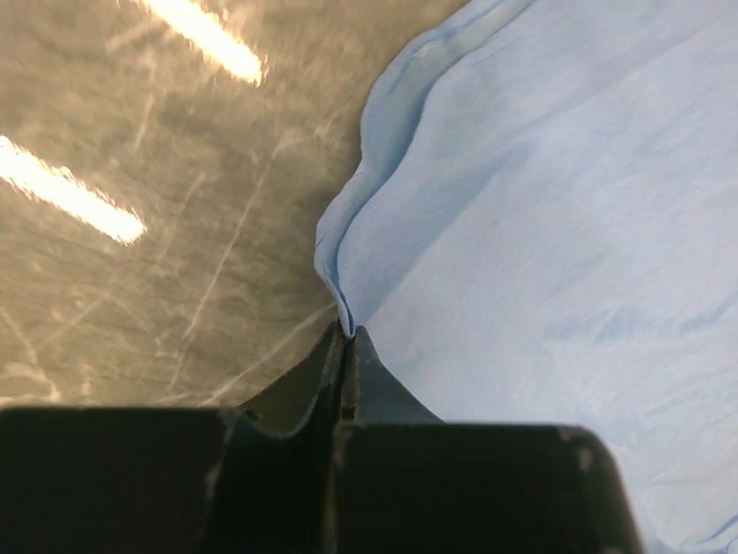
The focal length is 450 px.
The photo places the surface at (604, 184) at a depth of 0.24 metres.
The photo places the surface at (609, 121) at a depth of 0.22 metres.
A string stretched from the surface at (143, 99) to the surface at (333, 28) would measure 0.08 metres.
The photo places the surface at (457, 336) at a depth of 0.24 metres.
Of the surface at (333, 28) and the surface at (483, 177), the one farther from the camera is the surface at (483, 177).
